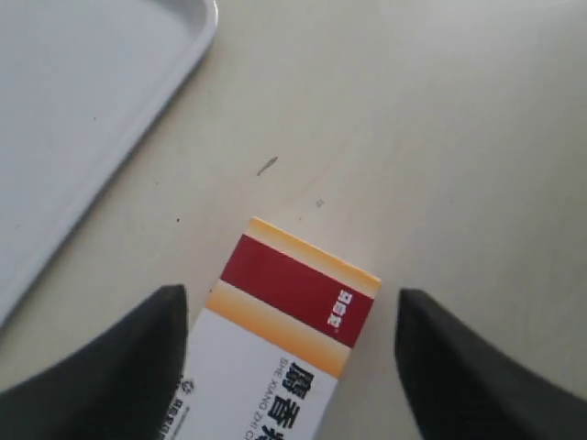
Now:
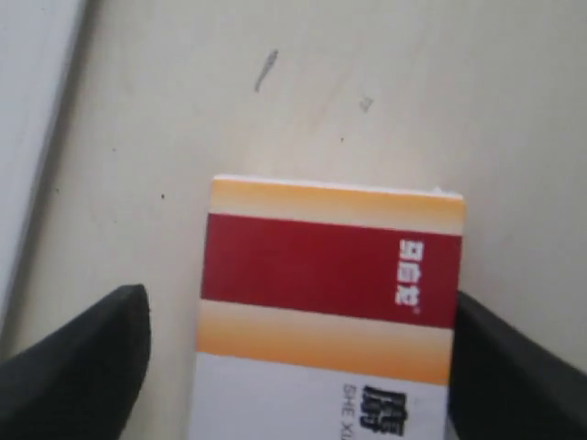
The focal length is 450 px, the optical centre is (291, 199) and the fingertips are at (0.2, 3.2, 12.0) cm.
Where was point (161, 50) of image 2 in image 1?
[207, 137]
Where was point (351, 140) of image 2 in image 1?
[306, 221]
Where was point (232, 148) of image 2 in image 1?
[233, 204]
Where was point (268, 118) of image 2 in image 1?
[259, 193]
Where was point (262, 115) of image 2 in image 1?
[257, 191]
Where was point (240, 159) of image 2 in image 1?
[237, 212]
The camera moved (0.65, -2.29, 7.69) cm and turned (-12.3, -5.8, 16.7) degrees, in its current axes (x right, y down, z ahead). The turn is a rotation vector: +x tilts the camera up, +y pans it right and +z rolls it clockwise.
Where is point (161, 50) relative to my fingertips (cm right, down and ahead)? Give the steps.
In image 1: (207, 137)
Lens distortion: small
Corrected for the turn = (207, 137) rotated by (12.3, 5.8, -16.7) degrees = (221, 59)
Parallax in x = 221 − 161 = 60 px
Pixels from centre = 221 − 291 = -70 px
Depth = (focal length × move right − pixels from centre × move ahead) / parallax = (450 × 0.65 − (-70) × 7.69) / 60 = (292.5 − (-538.3)) / 60 = 830.8 / 60 = 13.8 cm
Right of the camera = (x − centre x) × depth / focal length = (161 − 291) × 13.8 / 450 = -4.0 cm
Down from the camera = (y − centre y) × depth / focal length = (50 − 199) × 13.8 / 450 = -4.6 cm
From the fingertips = (right, down, depth) − fingertips = (-4.0, -4.6, 13.8) − (0.2, 3.2, 12.0) = (-4.2, -7.8, 1.8) cm
Between the fingers? no
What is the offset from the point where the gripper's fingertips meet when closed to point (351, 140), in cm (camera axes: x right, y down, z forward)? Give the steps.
In image 1: (306, 221)
Lens distortion: small
Corrected for the turn = (306, 221) rotated by (12.3, 5.8, -16.7) degrees = (344, 113)
Parallax in y = 113 − 140 = -27 px
Pixels from centre = 113 − 199 = -86 px
Depth = (focal length × move down − pixels from centre × move ahead) / parallax = (450 × (-2.29) − (-86) × 7.69) / (-27) = (-1030.5 − (-661.34)) / (-27) = -369.16 / (-27) = 13.7 cm
Right of the camera = (x − centre x) × depth / focal length = (351 − 291) × 13.7 / 450 = 1.8 cm
Down from the camera = (y − centre y) × depth / focal length = (140 − 199) × 13.7 / 450 = -1.8 cm
From the fingertips = (right, down, depth) − fingertips = (1.8, -1.8, 13.7) − (0.2, 3.2, 12.0) = (1.6, -5.0, 1.7) cm
Between the fingers? no
